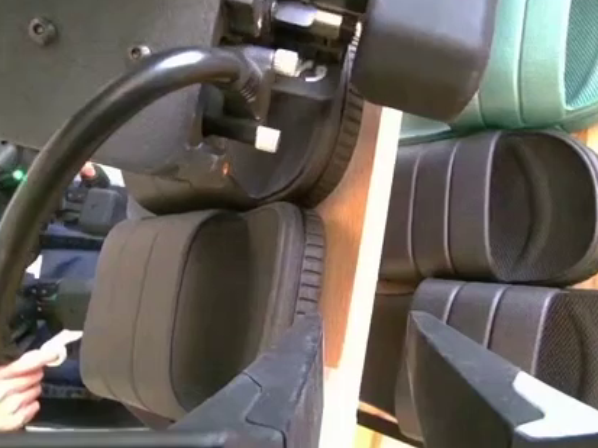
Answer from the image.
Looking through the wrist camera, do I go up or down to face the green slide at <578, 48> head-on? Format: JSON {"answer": "up"}
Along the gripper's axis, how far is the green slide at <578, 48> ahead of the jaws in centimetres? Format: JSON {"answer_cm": 19.6}
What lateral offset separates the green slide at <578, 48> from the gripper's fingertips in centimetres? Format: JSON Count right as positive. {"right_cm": 13.4}
